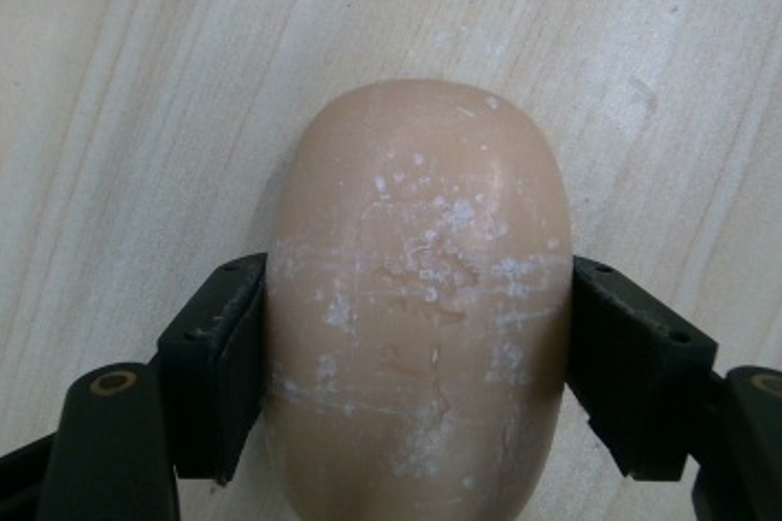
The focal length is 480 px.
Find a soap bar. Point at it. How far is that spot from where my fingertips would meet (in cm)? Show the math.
Where the fingertips would meet: pixel (409, 289), depth ~ 11.4 cm
Soap bar: pixel (418, 273), depth ~ 7.2 cm
Forward = object depth - fingertip depth = 7.2 - 11.4 = -4.2 cm
Right of the fingertips ~ -0.2 cm
Down from the fingertips ~ -0.5 cm
Straight-line distance = sqrt(forward**2 + right**2 + down**2) = sqrt((-4.2)**2 + (-0.2)**2 + (-0.5)**2) = 4.2 cm
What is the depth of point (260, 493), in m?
0.108
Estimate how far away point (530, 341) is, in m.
0.075
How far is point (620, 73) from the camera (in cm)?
10.7
